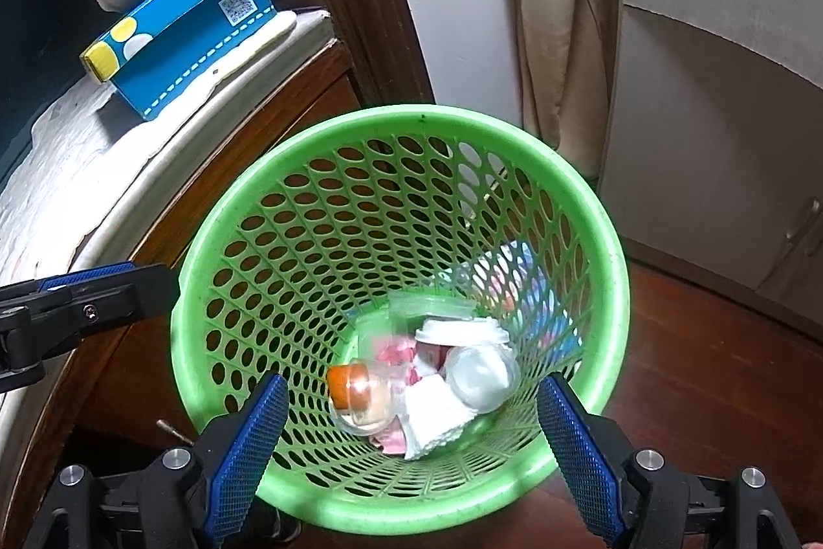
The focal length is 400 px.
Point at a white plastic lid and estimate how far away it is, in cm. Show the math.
Pixel: (460, 331)
Endpoints: (415, 333), (506, 331)
Size in the image = √((506 − 415)² + (333 − 331)²) = 91 px
Physical size ≈ 8.9 cm
Depth = focal length × physical size ÷ size in the image = 400 × 8.9 ÷ 91 = 39.1 cm
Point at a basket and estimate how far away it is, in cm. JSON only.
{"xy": [253, 215], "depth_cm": 27.3}
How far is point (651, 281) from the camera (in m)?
0.683
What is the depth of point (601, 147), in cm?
75.7
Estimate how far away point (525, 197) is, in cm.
26.9
